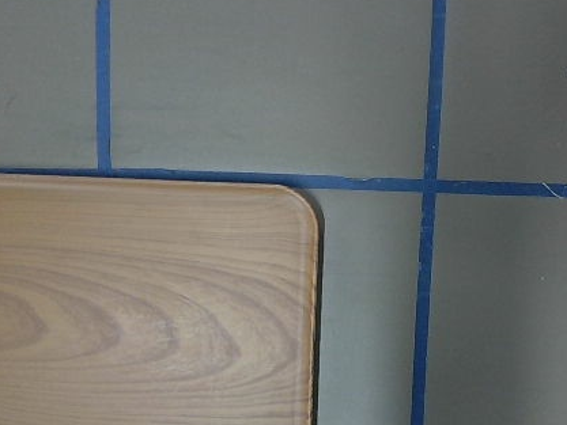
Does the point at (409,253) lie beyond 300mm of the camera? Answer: Yep
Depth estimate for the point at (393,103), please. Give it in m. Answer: About 0.461m
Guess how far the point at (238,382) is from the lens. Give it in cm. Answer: About 48.8cm
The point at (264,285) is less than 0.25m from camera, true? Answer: Nope
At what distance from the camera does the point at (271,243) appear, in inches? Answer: About 18.8in
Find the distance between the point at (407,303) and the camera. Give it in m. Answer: About 0.470m
